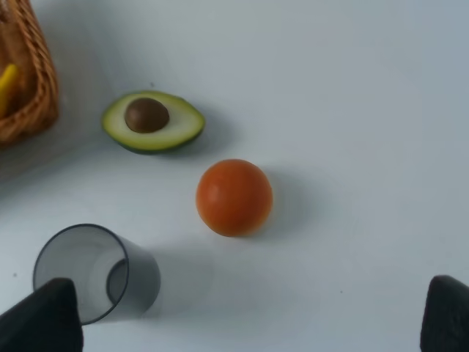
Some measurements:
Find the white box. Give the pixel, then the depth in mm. I don't see the white box anywhere in the frame.
Where in the image can you see a grey translucent cup? (94,272)
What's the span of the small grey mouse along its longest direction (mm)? I can't find the small grey mouse in this picture.
The round orange-red fruit: how wide (mm)? 66 mm
